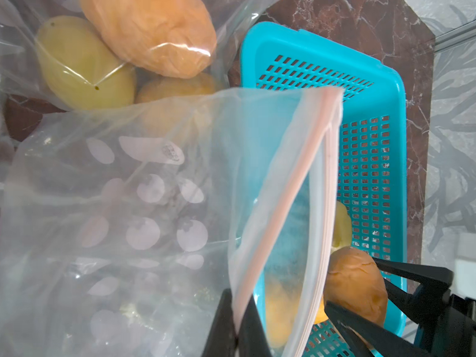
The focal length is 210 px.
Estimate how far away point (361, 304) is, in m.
0.188
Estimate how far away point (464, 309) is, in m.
0.178
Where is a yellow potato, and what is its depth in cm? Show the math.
Position in the image: (88, 78)
Endpoints: (56, 94), (105, 45)
Size in the image = √((105 − 56)² + (94 − 45)²) = 69 px
True size ≈ 4.6 cm
Depth = focal length × true size / size in the image = 210 × 4.6 / 69 = 14.0 cm
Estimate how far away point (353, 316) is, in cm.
17.8
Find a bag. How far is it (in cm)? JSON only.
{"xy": [56, 55], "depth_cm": 12.5}
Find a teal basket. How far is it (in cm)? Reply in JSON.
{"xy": [288, 59], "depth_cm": 20.7}
